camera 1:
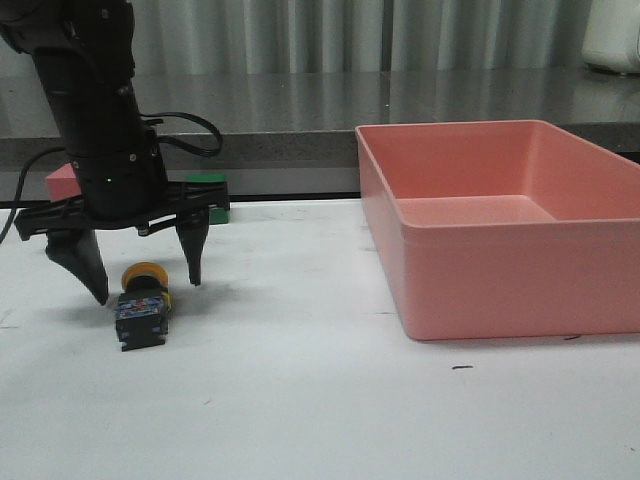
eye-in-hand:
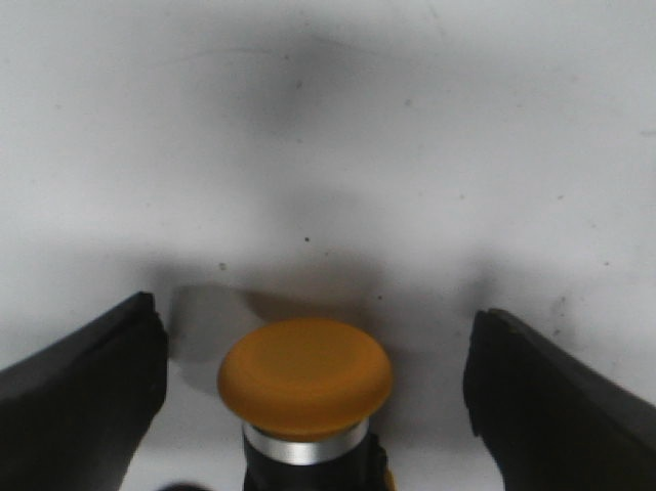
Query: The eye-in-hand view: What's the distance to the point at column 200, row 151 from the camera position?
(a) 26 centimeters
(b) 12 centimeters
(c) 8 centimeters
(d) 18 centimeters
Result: (b)
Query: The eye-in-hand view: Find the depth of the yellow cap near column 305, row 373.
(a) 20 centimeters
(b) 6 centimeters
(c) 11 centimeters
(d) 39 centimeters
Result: (c)
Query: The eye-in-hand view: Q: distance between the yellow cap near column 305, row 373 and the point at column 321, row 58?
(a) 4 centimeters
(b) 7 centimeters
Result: (b)
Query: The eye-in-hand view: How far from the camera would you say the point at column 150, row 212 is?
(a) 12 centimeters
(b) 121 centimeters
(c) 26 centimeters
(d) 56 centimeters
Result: (a)
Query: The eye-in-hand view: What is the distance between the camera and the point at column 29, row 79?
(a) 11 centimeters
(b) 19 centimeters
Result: (a)
